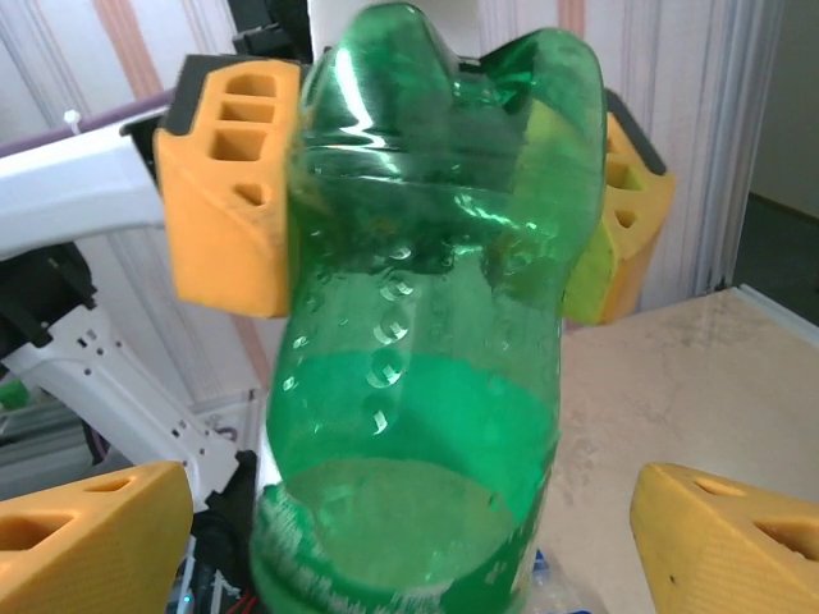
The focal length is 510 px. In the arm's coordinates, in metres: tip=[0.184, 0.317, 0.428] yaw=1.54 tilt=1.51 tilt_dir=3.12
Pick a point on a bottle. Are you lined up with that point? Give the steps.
Bottle: pixel (422, 384)
Spot straight below the gripper: (410, 485)
Offset right in the picture ≈ 0.006 m
Offset up in the picture ≈ -0.002 m
Picture right, in the arm's axes = (cos(yaw), sin(yaw)) = (cos(1.54), sin(1.54)) = (0.031, 1.000)
Picture up, in the arm's axes = (-sin(yaw), cos(yaw)) = (-1.000, 0.031)
Move = offset right * picture right + offset up * picture up = 0.006 * (0.031, 1.000) + (-0.002) * (-1.000, 0.031) = (0.002, 0.006) m
Goal = tip + move = (0.184, 0.317) + (0.002, 0.006) = (0.186, 0.323) m
Length of the move = sqrt(0.002^2 + 0.006^2) = 0.006 m
Lined up (within 0.02 m)? 0.006 < 0.02, so yes
